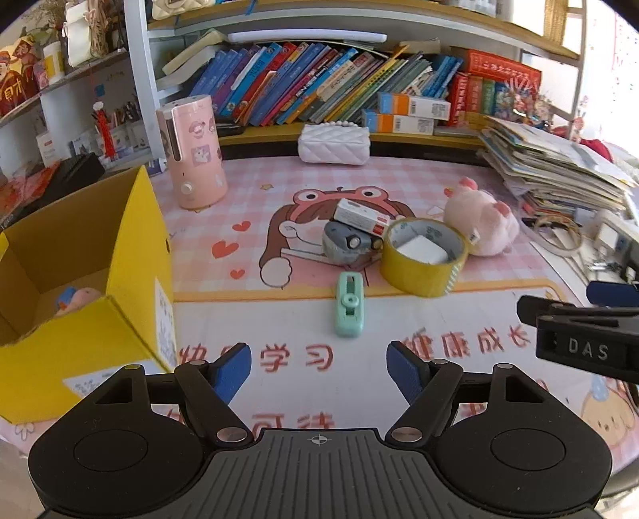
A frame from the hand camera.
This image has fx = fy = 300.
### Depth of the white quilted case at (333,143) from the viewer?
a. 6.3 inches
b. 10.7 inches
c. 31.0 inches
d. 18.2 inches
d

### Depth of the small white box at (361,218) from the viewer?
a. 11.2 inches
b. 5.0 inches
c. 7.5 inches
a

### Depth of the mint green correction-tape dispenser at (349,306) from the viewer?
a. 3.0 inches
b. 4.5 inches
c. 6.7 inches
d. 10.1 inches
d

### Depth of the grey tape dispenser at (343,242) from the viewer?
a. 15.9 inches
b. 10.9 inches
b

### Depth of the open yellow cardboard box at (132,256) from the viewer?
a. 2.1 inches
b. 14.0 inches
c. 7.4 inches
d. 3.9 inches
c

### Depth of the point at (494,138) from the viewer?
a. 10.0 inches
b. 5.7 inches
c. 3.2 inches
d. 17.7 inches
d

